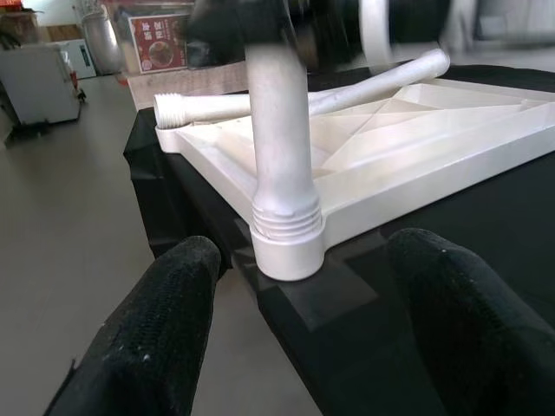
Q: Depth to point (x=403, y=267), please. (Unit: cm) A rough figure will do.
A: 9 cm.
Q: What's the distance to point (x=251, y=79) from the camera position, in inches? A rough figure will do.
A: 8 in.
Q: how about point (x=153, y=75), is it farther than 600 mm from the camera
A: Yep.
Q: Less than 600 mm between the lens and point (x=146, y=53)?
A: Nope.
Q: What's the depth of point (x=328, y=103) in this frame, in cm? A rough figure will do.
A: 50 cm.
